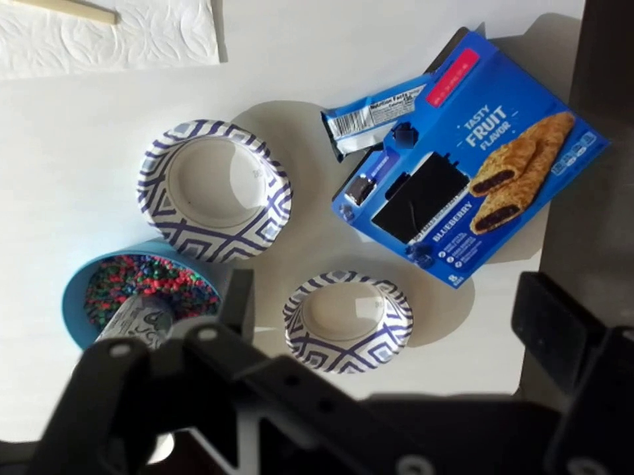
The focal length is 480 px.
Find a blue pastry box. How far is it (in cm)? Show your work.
Pixel: (459, 155)
Opposite edges: (357, 230), (526, 72)
Size in pixels = √((526 − 357)² + (230 − 72)²) = 231 px
Actual size ≈ 19.6 cm
Distance from the camera = focal length × actual size / size in pixels = 480 × 19.6 / 231 = 40.7 cm
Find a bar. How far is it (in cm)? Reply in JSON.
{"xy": [376, 115], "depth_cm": 43.3}
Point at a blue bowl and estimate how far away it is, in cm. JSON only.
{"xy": [78, 300], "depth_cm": 51.4}
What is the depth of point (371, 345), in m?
0.583
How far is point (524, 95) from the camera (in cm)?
40.3
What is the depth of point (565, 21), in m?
0.411
